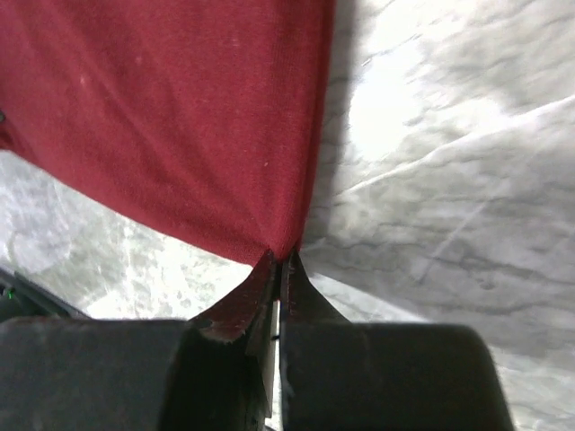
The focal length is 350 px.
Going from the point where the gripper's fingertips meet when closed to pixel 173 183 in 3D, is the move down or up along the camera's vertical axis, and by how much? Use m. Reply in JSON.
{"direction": "up", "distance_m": 0.032}

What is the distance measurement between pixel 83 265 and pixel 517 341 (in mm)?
318

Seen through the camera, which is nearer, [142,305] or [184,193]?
[184,193]

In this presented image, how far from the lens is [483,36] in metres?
0.080

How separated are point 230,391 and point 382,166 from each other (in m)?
0.079

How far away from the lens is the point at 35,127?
8.24 inches

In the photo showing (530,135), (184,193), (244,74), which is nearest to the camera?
(530,135)

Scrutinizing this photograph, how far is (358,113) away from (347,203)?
0.032 m

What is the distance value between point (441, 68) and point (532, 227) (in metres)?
0.050

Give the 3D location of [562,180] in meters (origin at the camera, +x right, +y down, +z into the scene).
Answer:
(0.066, -0.008, 0.086)

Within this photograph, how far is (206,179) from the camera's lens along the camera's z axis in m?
0.148

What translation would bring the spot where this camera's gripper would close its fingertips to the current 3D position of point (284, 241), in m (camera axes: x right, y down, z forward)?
(0.001, -0.008, -0.015)

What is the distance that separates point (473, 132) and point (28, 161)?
274 millimetres

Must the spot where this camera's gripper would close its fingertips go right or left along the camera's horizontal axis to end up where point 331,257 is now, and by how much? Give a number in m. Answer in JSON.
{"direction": "right", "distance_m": 0.020}

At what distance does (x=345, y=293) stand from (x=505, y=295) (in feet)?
0.194

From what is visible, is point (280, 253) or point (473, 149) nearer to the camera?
point (473, 149)

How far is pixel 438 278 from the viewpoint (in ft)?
0.392

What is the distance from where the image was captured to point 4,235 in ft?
1.284

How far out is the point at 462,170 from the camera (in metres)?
0.098

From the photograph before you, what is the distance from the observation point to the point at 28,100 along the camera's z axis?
0.201 m

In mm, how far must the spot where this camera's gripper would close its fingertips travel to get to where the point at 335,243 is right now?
26

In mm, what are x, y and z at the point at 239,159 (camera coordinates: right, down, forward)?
(-21, -20, 132)

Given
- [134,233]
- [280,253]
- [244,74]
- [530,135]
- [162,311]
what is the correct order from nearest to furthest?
[530,135] < [244,74] < [280,253] < [134,233] < [162,311]

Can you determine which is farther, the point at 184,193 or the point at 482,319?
the point at 184,193

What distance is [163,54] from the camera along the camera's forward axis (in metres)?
0.129

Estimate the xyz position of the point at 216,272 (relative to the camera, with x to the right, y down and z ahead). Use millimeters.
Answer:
(-42, 32, 192)

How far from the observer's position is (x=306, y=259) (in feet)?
0.490
